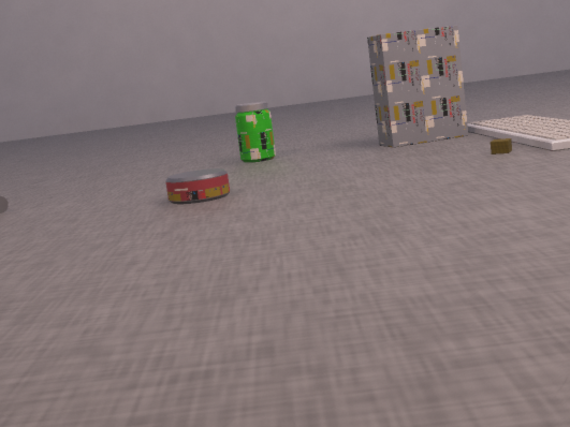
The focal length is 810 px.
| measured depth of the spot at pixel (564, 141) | 1.1 metres |
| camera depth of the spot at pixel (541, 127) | 1.3 metres |
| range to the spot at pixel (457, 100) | 1.4 metres |
